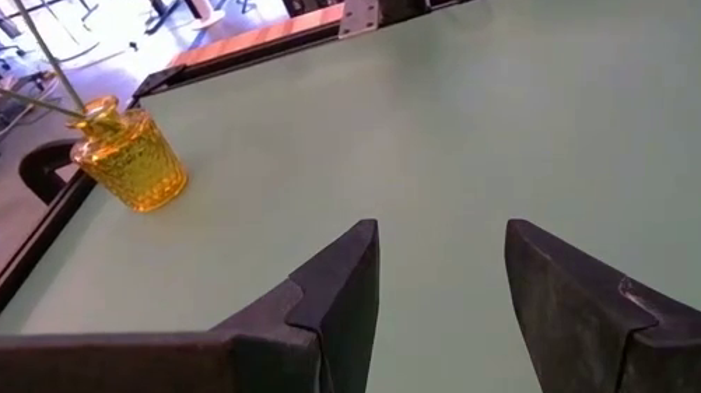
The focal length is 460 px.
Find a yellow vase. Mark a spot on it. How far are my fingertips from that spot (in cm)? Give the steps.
Where the fingertips would meet: at (442, 243), depth ≈ 11.0 cm
Yellow vase: at (123, 154), depth ≈ 38.4 cm
Ahead = object depth - fingertip depth = 38.4 - 11.0 = 27.4 cm
Right of the fingertips ≈ -24.6 cm
Down from the fingertips ≈ -2.7 cm
Total distance = √(ahead² + right² + down²) = √(27.4² + (-24.6)² + (-2.7)²) = 36.9 cm
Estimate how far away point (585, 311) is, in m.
0.068
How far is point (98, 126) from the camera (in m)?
0.378
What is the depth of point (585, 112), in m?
0.348
